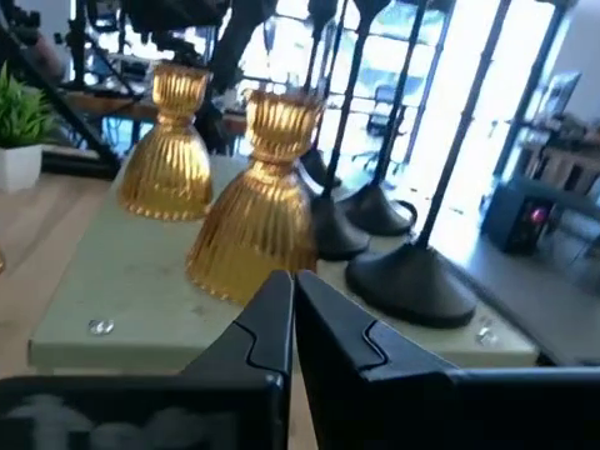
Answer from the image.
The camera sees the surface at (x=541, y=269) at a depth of 341.5 cm.
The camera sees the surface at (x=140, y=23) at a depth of 42.9 cm.
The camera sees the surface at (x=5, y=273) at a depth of 38.6 cm.
